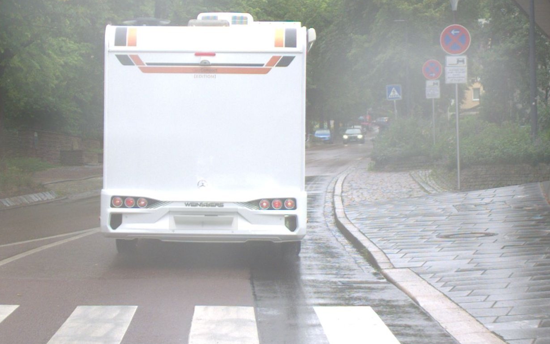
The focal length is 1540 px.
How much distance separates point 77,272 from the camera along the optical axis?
16537mm

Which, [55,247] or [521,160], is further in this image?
[521,160]

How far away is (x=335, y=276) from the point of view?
1622 cm

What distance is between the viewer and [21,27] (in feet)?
114

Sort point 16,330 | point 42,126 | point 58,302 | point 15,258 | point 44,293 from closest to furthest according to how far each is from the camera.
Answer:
1. point 16,330
2. point 58,302
3. point 44,293
4. point 15,258
5. point 42,126

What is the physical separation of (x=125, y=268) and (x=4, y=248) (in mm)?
3231

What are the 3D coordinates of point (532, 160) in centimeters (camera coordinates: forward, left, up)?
(3008, -500, 22)

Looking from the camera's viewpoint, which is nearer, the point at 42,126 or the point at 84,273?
the point at 84,273

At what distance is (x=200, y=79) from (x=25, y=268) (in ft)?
9.44

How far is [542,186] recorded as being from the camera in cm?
3000

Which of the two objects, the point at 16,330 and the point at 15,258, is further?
the point at 15,258

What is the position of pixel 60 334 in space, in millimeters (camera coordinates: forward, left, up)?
(11308, 1580, -1190)

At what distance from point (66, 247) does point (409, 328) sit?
8236mm

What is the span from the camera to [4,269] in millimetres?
16760

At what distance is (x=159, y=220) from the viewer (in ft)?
53.5

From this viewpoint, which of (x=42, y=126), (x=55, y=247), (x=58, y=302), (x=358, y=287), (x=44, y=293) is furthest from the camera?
(x=42, y=126)

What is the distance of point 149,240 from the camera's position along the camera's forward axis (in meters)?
16.3

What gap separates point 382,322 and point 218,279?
4.22m

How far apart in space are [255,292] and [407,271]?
7.84 feet

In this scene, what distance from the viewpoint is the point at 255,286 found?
15.0 metres

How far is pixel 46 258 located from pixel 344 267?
3546 millimetres

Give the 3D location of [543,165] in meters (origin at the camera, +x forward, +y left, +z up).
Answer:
(29.97, -5.20, 0.12)

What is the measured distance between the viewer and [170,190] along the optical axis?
16.4 meters
